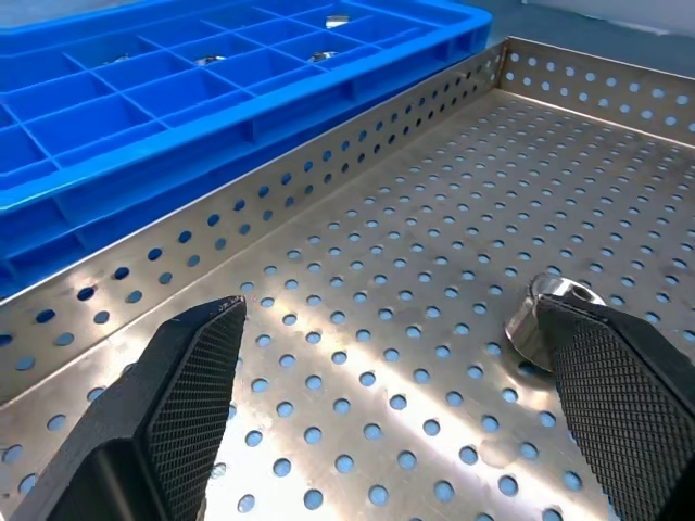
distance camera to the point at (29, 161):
257 mm
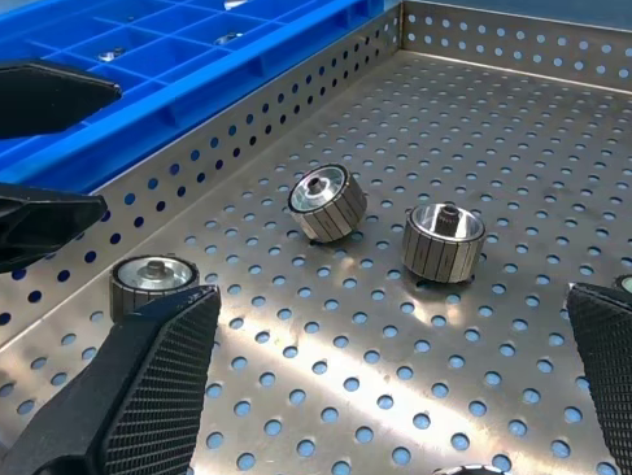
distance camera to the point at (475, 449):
187 mm
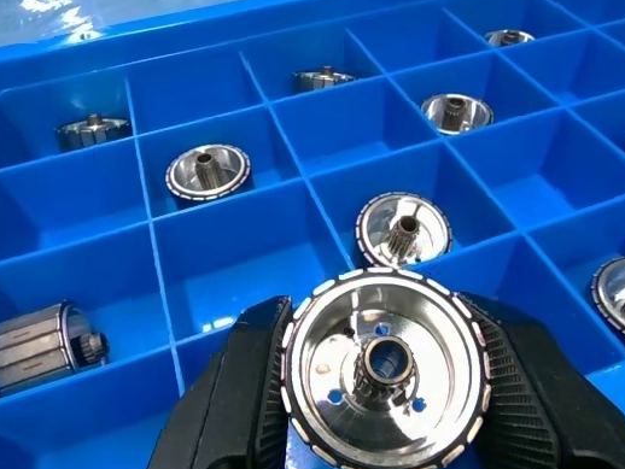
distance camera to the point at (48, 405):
115 mm
